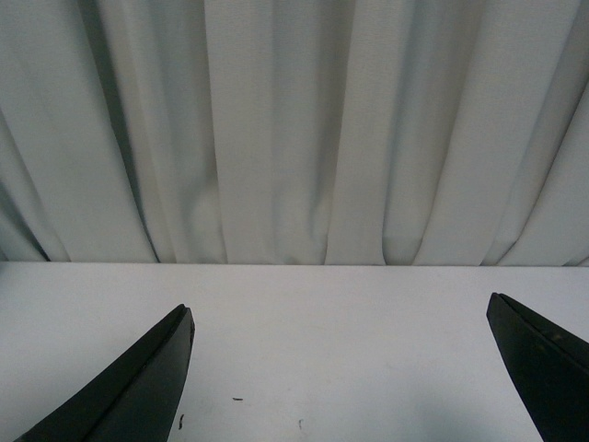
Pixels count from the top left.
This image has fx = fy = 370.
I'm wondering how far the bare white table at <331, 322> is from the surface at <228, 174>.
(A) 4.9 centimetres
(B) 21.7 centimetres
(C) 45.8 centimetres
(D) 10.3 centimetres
B
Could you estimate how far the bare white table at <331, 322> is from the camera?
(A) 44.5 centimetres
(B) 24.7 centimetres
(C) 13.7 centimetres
A
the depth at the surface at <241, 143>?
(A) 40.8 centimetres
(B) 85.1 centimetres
A
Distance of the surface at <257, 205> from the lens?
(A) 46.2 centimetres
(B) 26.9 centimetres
A
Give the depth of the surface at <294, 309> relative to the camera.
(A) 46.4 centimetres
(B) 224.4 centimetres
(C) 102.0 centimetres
A
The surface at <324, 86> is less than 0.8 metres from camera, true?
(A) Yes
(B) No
A
